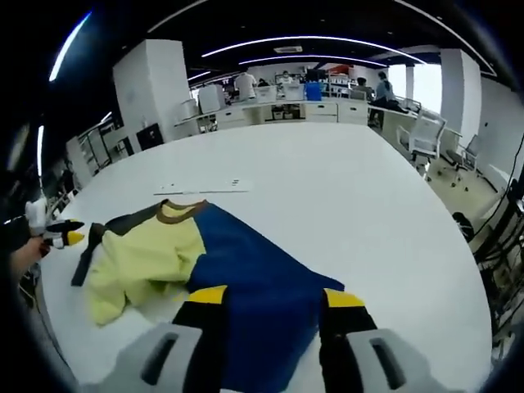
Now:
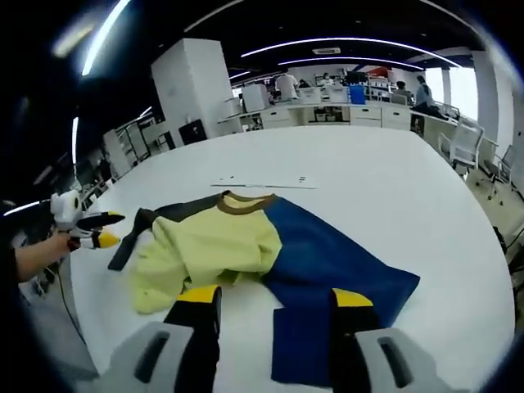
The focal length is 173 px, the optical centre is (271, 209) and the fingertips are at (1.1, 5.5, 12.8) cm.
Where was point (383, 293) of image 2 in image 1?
[301, 300]
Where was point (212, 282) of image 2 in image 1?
[143, 292]
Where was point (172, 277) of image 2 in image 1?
[115, 290]
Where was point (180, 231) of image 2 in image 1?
[120, 244]
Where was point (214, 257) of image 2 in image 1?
[141, 269]
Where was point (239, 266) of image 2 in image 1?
[162, 276]
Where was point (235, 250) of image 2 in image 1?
[160, 261]
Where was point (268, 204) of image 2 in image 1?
[199, 211]
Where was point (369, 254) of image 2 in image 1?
[293, 259]
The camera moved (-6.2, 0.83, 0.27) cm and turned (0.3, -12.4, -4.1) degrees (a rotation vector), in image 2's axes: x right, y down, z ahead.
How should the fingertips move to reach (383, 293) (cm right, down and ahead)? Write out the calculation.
Same point in image 1: (301, 300)
Lens distortion: too large to triangulate
Depth by eye ≈ 14.0 cm
Right of the camera ≈ 11.9 cm
Down from the camera ≈ 8.9 cm
Offset = (right, down, depth) - fingertips = (11.9, 8.9, 14.0) - (1.1, 5.5, 12.8) = (10.8, 3.4, 1.2) cm
Is that point where the fingertips would close? no
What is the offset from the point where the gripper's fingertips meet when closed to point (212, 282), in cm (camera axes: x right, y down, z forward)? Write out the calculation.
Same point in image 1: (143, 292)
Lens distortion: too large to triangulate
Depth by eye ≈ 17.8 cm
Right of the camera ≈ -6.7 cm
Down from the camera ≈ 8.3 cm
Offset = (right, down, depth) - fingertips = (-6.7, 8.3, 17.8) - (1.1, 5.5, 12.8) = (-7.8, 2.8, 5.0) cm
Is that point where the fingertips would close? no
